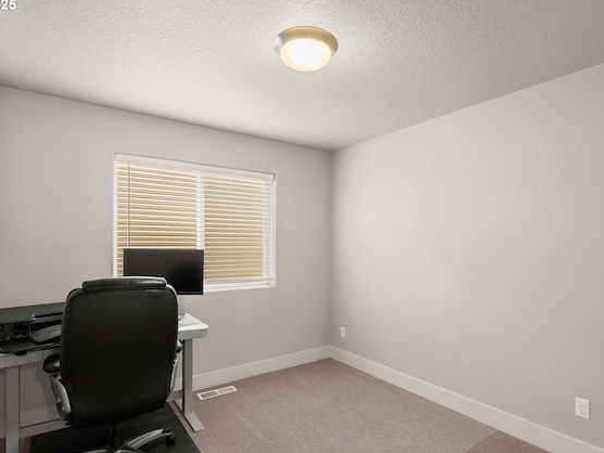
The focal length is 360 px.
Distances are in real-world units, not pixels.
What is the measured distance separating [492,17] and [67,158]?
10.0ft

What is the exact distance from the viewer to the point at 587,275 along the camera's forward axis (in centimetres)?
229

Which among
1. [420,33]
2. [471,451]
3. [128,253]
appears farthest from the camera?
[128,253]

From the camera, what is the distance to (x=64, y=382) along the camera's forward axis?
1861 millimetres

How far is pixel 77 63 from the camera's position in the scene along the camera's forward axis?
2.36 metres

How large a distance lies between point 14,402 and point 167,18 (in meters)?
2.32

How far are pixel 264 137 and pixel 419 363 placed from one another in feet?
9.07

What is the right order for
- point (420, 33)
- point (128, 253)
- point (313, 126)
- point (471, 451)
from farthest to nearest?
point (313, 126) → point (128, 253) → point (471, 451) → point (420, 33)

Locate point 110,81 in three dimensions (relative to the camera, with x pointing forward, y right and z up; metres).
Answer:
(2.61, -1.35, 1.02)

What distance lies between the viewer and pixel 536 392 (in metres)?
2.52

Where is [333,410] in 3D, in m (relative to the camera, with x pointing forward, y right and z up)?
(3.02, 0.27, -1.53)

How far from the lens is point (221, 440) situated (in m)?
2.58

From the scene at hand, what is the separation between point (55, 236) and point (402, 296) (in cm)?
302

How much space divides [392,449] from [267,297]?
76.3 inches

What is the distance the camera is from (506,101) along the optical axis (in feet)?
8.97

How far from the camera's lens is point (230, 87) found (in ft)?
8.79

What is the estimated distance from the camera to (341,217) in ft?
14.2

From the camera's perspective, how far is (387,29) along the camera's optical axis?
1.93 meters

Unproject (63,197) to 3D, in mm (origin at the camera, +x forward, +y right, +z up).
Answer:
(2876, -1848, 223)

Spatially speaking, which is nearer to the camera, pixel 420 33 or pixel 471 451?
pixel 420 33

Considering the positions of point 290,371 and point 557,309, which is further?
point 290,371

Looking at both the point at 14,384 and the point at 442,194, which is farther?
the point at 442,194

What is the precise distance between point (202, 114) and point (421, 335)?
2.84m
